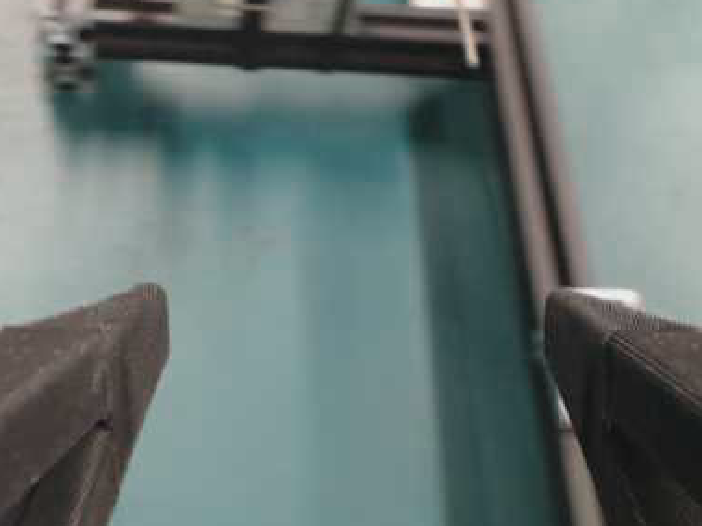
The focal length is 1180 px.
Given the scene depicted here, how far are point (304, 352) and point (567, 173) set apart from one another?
0.107 meters

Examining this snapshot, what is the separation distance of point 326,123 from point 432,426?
141 mm

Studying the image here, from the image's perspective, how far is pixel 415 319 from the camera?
15.43 inches

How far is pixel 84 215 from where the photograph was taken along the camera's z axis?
40.7cm

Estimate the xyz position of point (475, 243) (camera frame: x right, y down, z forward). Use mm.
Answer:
(44, -7, 417)

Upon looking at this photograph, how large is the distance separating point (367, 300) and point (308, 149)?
7.5 cm

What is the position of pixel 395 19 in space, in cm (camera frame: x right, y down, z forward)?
(1.7, -9.2, 44.6)

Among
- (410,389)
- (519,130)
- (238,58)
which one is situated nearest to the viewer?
(410,389)

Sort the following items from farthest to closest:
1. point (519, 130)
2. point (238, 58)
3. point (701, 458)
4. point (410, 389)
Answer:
point (238, 58)
point (519, 130)
point (410, 389)
point (701, 458)

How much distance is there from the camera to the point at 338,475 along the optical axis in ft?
1.144

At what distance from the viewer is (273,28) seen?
43.1cm

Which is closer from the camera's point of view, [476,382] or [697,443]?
[697,443]

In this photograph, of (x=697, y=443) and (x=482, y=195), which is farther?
(x=482, y=195)

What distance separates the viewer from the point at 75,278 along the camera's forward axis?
0.387 m

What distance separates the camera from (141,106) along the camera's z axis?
44.7 centimetres

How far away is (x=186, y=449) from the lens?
0.349 meters

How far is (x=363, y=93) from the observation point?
46.6 cm

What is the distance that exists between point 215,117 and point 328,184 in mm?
54

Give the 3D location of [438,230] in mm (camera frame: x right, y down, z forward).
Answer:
(31, -12, 420)

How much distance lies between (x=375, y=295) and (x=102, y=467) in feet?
0.873

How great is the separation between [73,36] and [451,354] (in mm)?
180

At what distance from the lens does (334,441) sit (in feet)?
1.169

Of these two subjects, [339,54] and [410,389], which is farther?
[339,54]
